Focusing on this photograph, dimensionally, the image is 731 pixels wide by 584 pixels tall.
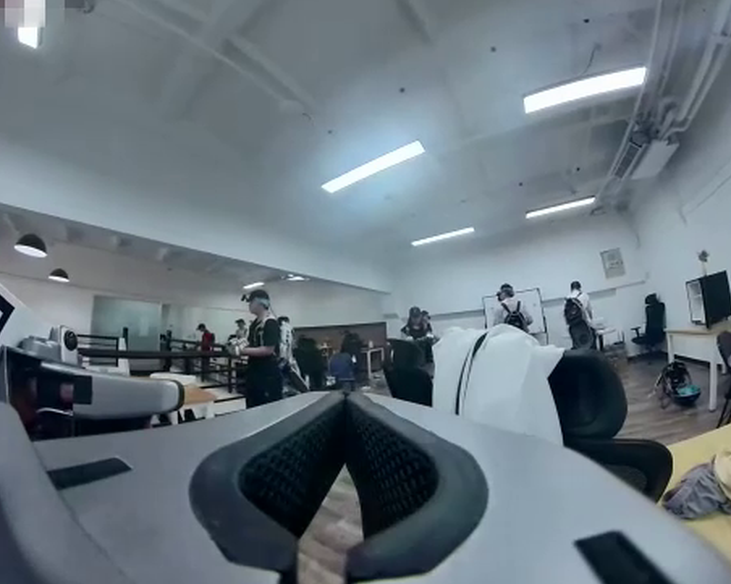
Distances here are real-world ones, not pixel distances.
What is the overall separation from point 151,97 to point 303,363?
3962 millimetres

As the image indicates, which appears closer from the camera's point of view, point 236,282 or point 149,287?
point 149,287

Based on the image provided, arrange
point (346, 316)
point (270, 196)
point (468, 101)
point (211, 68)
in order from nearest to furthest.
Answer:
point (211, 68) < point (468, 101) < point (270, 196) < point (346, 316)

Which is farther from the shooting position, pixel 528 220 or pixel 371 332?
pixel 371 332

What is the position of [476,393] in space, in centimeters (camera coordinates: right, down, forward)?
(16.7, 15.4, 34.2)

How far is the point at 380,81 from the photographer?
2.195m

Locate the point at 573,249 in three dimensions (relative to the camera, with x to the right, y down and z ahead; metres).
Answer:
(4.171, -0.775, 4.082)

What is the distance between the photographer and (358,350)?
188.75 inches

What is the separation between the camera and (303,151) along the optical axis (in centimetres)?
318.6

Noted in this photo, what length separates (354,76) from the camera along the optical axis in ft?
6.982

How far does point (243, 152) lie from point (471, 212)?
4.510m

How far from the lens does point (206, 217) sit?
320.5 centimetres

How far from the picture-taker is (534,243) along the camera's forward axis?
454.9cm

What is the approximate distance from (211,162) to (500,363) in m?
4.403

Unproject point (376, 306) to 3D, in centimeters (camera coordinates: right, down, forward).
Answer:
(28.3, 39.0, 651.6)

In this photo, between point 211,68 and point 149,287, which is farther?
point 149,287

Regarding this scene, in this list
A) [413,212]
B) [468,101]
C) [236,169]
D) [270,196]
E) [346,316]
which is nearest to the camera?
[468,101]

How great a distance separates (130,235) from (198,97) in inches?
79.16

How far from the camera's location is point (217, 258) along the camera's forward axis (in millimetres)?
3429

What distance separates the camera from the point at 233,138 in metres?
2.752

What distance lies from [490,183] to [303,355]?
13.847 feet

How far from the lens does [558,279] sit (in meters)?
4.253

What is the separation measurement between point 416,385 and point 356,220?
4.382 meters
